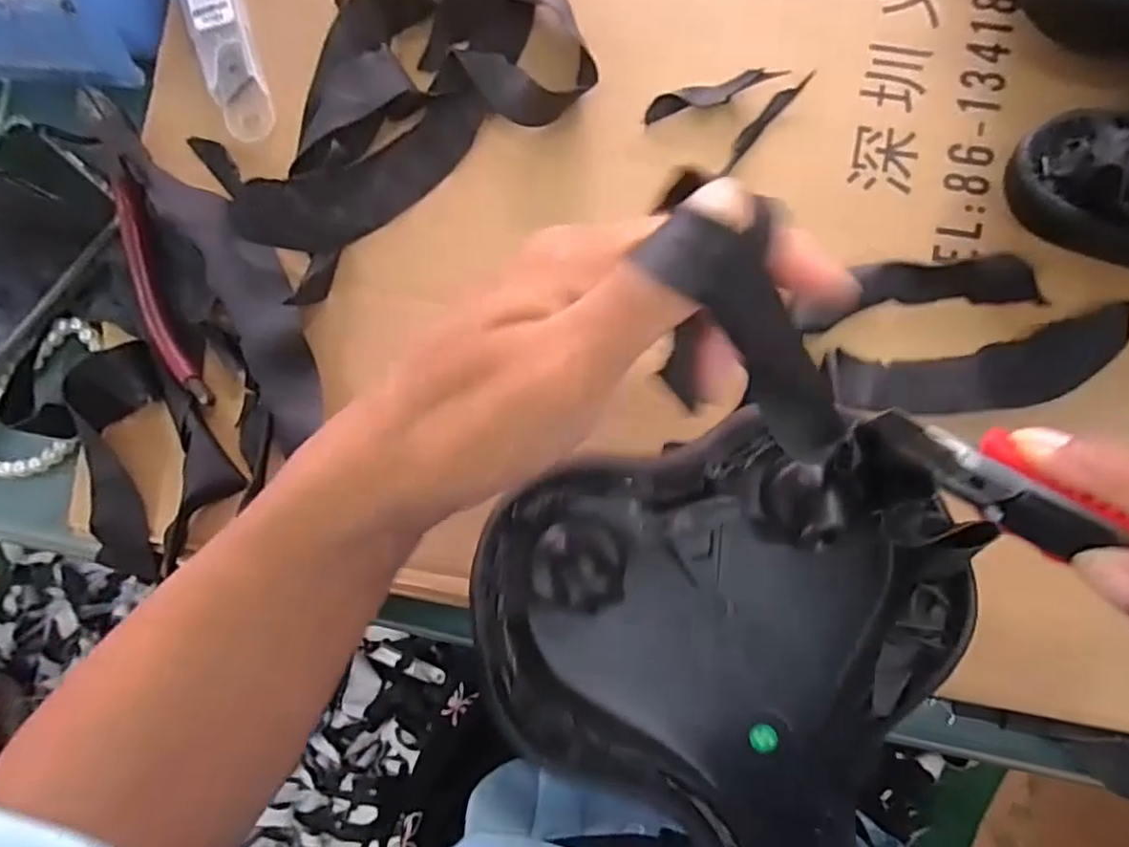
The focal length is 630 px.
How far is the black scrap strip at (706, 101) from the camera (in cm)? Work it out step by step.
Edge pixels: (644, 112), (787, 73)
True size ≈ 6.5 cm
Size in the image = √((787 − 644)² + (112 − 73)²) = 148 px
Depth = focal length × true size / size in the image = 630 × 6.5 / 148 = 27.7 cm
